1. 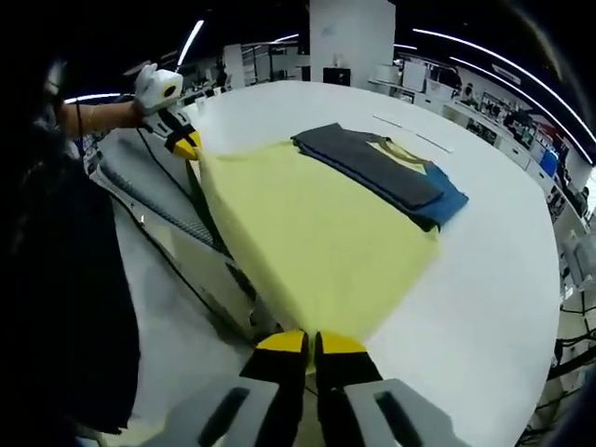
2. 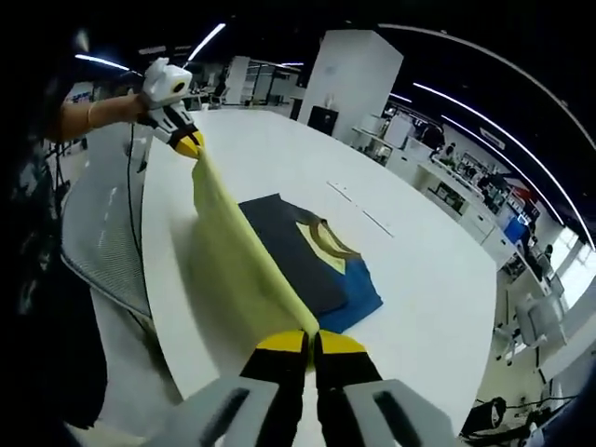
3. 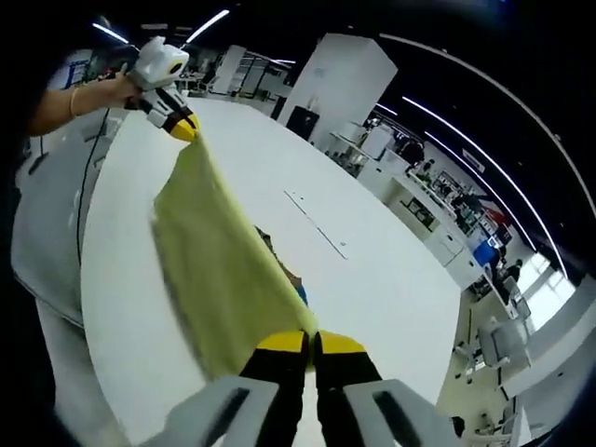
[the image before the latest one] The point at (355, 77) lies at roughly 218.5cm from the camera.
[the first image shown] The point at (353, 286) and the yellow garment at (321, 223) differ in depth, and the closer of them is the point at (353, 286).
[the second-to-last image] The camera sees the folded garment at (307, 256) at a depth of 35.2cm.
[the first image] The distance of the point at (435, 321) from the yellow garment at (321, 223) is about 15.3cm.
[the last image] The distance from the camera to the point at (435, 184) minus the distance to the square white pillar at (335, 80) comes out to 246.7cm.
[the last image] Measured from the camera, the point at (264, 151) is 77.0cm away.
